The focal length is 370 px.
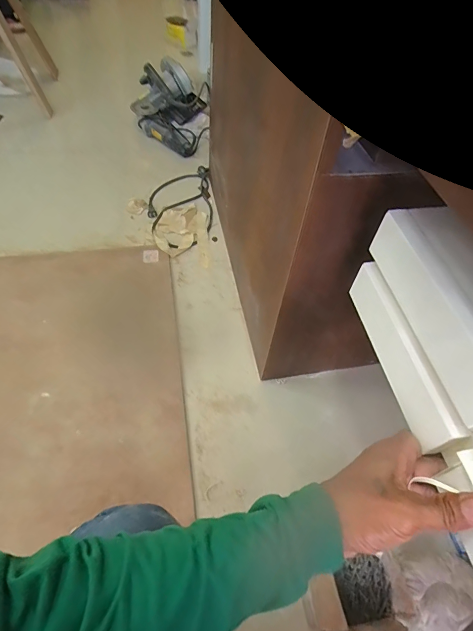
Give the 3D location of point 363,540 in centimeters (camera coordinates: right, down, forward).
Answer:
(9.7, 17.2, 28.0)

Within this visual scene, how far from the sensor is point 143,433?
0.729 m

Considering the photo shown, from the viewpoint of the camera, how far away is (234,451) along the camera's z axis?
2.367 feet

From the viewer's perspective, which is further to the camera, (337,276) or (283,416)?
(283,416)

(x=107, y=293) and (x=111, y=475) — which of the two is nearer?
(x=111, y=475)

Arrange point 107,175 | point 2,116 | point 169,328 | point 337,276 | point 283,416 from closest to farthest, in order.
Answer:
point 337,276 < point 283,416 < point 169,328 < point 2,116 < point 107,175

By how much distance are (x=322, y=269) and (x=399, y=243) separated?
0.638 feet

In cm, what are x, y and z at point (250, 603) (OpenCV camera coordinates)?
(1.0, 20.9, 26.7)

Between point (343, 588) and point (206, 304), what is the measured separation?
627 mm

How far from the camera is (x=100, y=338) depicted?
839mm

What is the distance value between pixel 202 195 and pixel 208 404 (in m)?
0.682

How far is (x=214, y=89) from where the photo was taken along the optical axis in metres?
0.918

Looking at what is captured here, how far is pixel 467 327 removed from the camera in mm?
286

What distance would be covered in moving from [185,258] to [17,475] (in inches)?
24.45

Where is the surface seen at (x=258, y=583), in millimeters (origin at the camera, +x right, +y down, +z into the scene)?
(16, 196, 268)

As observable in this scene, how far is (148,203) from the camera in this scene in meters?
1.108

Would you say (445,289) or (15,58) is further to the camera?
(15,58)

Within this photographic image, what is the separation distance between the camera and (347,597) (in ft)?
1.895

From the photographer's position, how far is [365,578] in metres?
0.585

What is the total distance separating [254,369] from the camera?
0.829 metres

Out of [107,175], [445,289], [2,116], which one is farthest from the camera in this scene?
[107,175]

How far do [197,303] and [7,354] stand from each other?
43.9cm

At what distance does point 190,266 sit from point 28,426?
53.1cm
